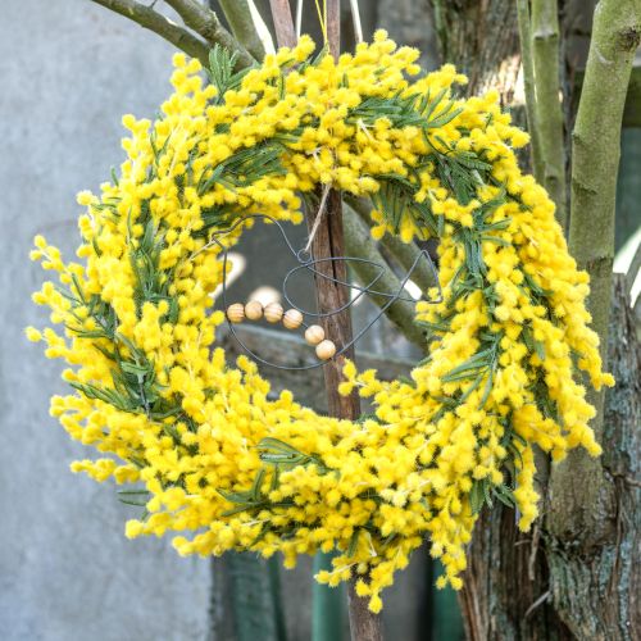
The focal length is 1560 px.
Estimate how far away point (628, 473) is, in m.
1.147
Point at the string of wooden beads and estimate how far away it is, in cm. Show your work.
Pixel: (287, 323)
Edges: (233, 303), (335, 345)
Size in pixels = sqrt((335 - 233)^2 + (345 - 303)^2) = 110 px
Actual size ≈ 6.4 cm
Depth = focal length * actual size / size in pixels = 1560 * 6.4 / 110 = 90.8 cm
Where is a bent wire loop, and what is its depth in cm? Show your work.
Pixel: (313, 271)
Edges: (223, 278), (441, 299)
Size in pixels = sqrt((441 - 223)^2 + (299 - 278)^2) = 219 px
Actual size ≈ 13.1 cm
Depth = focal length * actual size / size in pixels = 1560 * 13.1 / 219 = 93.3 cm
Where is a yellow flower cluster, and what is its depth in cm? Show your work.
Pixel: (228, 407)
Edges: (39, 237), (592, 412)
Size in pixels = sqrt((592 - 39)^2 + (412 - 237)^2) = 580 px
Actual size ≈ 32.6 cm
Depth = focal length * actual size / size in pixels = 1560 * 32.6 / 580 = 87.7 cm
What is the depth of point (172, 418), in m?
0.860
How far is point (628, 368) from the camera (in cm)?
117.3
